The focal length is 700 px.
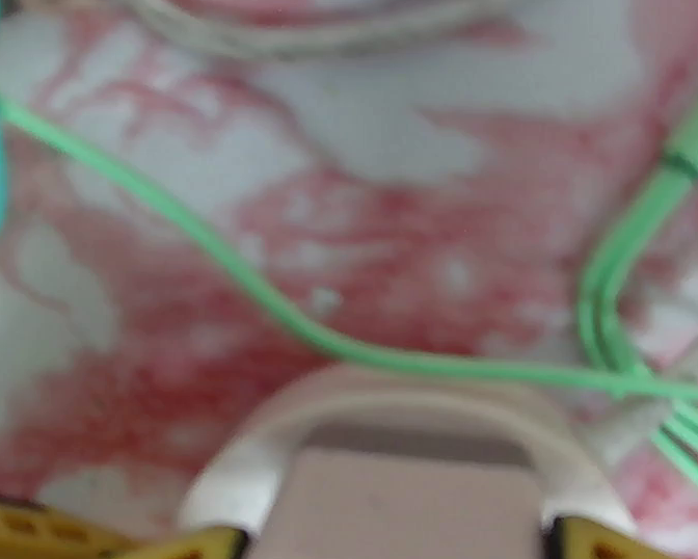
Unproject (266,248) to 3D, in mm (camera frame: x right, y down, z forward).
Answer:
(-18, -7, 155)

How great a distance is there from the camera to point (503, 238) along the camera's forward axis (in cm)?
15.1

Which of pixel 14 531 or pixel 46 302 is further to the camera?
pixel 46 302

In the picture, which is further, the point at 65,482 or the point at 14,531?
the point at 65,482

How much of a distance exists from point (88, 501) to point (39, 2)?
12.4cm

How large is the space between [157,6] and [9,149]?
52 millimetres

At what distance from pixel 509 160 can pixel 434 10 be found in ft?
0.121

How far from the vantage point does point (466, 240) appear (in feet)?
0.497

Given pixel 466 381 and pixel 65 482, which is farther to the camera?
pixel 65 482

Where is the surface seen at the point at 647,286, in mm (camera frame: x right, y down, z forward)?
(69, 2, 150)

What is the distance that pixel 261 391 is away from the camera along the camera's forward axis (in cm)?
15.9

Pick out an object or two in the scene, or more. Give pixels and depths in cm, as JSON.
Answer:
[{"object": "pink USB charger plug", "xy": [388, 557], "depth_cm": 8.1}]

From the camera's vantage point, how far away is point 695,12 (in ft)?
0.462

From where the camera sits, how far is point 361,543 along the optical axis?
8.4 centimetres

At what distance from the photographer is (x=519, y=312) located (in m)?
0.153

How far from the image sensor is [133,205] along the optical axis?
0.511ft

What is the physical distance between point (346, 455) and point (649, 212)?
8.5cm

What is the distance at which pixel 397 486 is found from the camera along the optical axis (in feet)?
0.321
